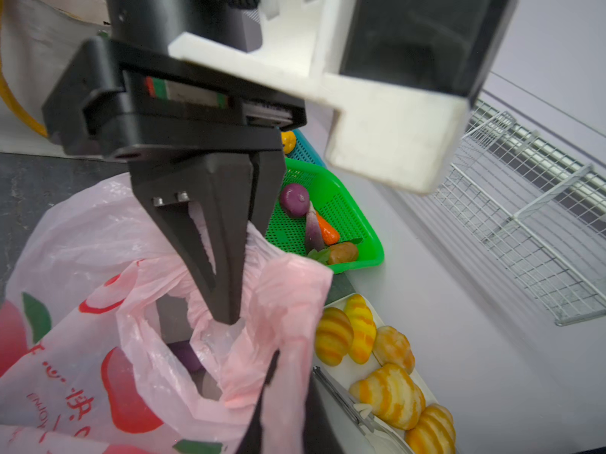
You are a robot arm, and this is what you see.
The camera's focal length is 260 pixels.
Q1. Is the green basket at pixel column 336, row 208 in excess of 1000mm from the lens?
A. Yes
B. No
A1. B

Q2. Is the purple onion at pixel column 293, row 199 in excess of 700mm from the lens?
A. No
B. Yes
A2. A

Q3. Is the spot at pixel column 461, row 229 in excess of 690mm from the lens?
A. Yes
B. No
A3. B

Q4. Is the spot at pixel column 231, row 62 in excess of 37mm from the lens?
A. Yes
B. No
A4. A

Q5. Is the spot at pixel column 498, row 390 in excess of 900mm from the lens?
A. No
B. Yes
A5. A

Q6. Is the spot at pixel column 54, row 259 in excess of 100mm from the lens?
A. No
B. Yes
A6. B

